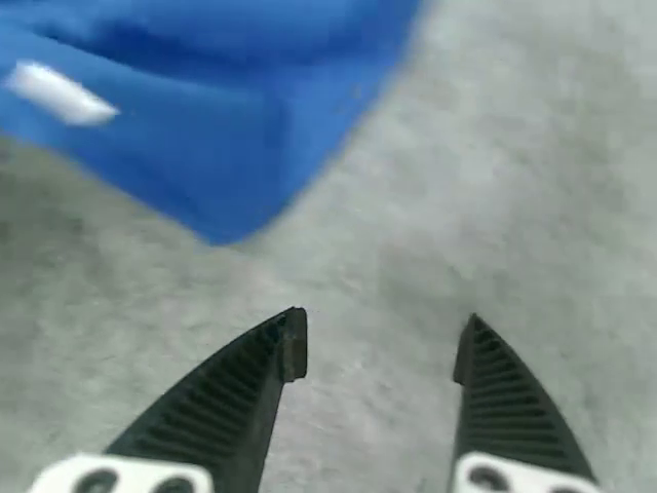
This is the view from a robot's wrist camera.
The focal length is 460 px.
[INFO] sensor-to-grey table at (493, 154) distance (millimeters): 160
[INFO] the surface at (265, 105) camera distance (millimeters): 148
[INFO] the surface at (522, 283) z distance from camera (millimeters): 176
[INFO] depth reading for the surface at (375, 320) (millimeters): 177
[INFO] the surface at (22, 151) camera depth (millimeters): 148
